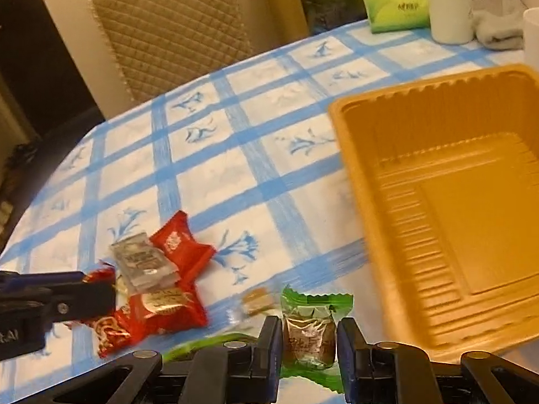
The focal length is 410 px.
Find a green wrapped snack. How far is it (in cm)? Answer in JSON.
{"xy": [313, 326], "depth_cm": 13.0}
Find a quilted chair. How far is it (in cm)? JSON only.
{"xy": [172, 24], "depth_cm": 110.4}
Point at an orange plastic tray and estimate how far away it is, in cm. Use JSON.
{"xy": [498, 100], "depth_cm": 37.3}
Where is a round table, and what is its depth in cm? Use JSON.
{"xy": [255, 112], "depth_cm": 54.0}
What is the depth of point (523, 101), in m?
0.363
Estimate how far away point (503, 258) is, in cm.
29.4
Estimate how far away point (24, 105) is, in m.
2.579
